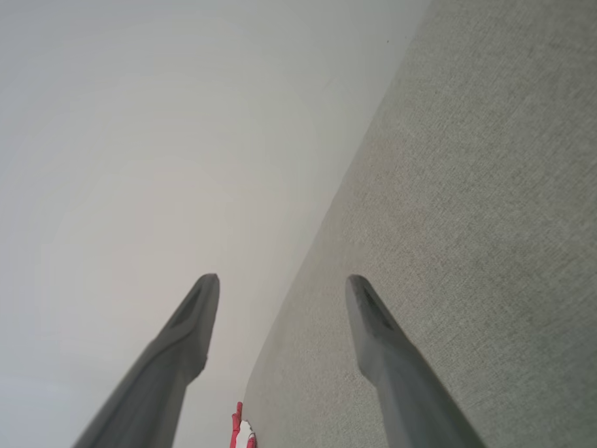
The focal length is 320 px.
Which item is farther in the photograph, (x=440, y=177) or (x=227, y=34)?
(x=227, y=34)

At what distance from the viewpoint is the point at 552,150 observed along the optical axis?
0.482 feet

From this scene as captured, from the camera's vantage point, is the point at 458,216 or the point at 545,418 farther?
the point at 458,216

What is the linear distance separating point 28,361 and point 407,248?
1.060 metres

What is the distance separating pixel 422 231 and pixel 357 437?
6.22 inches

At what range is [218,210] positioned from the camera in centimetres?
63.4

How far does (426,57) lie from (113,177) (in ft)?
1.758

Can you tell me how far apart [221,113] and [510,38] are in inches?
17.20

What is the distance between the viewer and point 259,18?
1.539ft

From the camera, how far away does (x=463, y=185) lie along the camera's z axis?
0.192 m

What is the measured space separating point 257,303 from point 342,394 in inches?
21.07

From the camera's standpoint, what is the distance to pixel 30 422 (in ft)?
3.040

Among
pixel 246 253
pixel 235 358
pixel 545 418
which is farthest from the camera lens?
pixel 235 358

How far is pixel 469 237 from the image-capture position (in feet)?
0.590

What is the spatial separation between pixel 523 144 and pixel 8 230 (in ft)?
2.688

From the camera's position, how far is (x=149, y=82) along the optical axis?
1.624ft

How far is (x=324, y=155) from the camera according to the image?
594 millimetres

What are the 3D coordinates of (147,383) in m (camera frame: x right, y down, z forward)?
(-0.033, 0.035, 0.068)

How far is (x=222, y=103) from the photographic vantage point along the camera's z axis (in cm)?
52.8

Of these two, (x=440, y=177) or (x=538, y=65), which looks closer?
(x=538, y=65)

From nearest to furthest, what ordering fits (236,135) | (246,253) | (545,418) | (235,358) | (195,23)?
(545,418) < (195,23) < (236,135) < (246,253) < (235,358)

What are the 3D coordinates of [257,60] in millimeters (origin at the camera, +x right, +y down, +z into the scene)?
(-64, -253, 499)

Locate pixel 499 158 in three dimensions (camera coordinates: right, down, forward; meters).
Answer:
(0.104, -0.034, 0.173)
